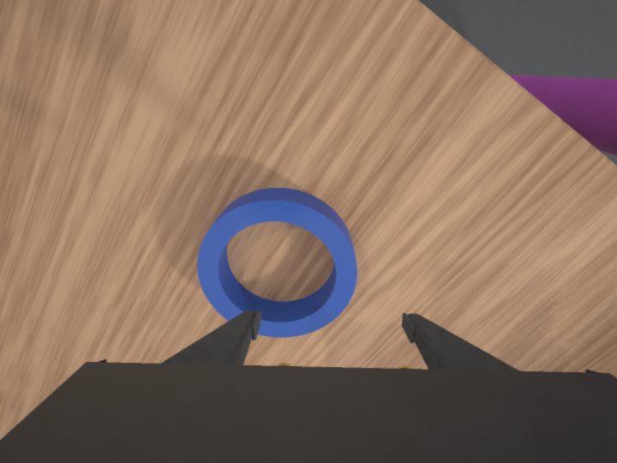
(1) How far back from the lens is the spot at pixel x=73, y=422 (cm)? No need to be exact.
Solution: 7 cm
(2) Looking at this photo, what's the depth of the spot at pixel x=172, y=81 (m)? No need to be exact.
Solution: 0.20 m
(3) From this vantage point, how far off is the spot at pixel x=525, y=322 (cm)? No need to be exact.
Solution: 27 cm
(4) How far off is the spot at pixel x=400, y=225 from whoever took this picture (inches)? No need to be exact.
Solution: 9 in
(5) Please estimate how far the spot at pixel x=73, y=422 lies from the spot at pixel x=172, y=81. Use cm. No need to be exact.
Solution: 18 cm
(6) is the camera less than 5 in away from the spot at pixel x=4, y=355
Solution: No
